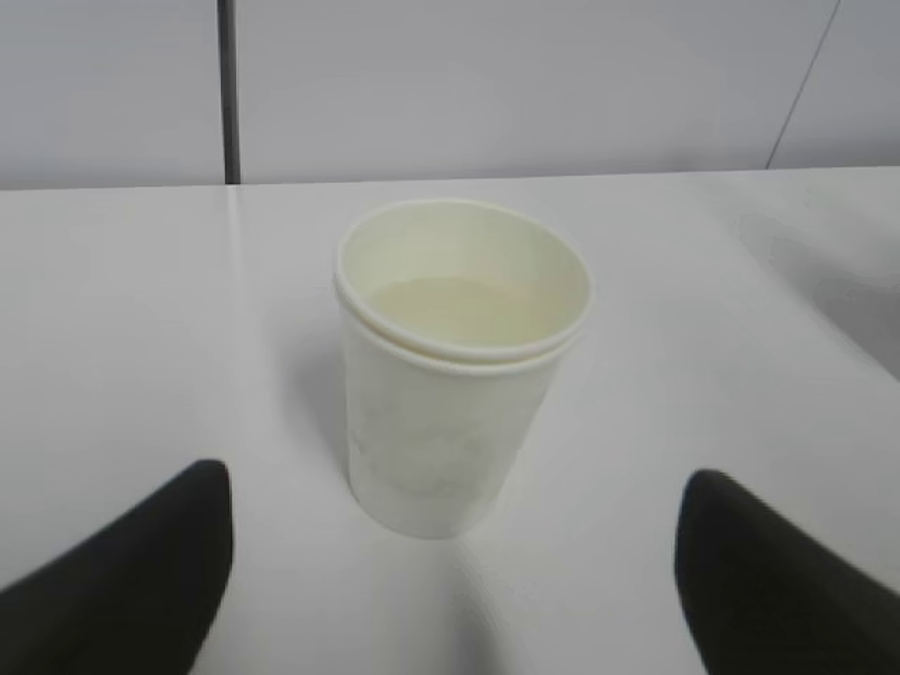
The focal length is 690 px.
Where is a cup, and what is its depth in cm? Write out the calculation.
Pixel: (464, 298)
Endpoints: (356, 495), (500, 207)
Size in pixels = sqrt((500 - 356)^2 + (495 - 207)^2) = 322 px
True size: about 10.0 cm
Depth = focal length * true size / size in pixels = 690 * 10.0 / 322 = 21.4 cm
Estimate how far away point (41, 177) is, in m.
0.35
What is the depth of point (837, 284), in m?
0.39
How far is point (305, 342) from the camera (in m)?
0.28
